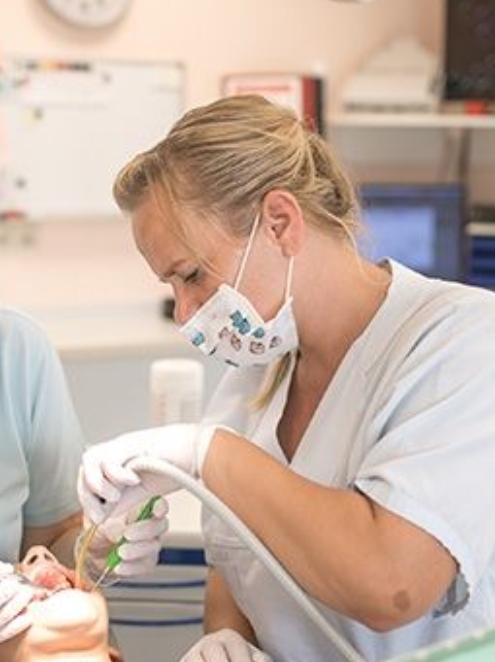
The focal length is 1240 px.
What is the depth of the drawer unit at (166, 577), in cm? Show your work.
Opposite edges: (105, 590), (203, 590)
True size ≈ 17.2 cm
Size in the image = 203 − 105 = 98 px
Depth = focal length × true size / size in the image = 1240 × 17.2 / 98 = 217.6 cm
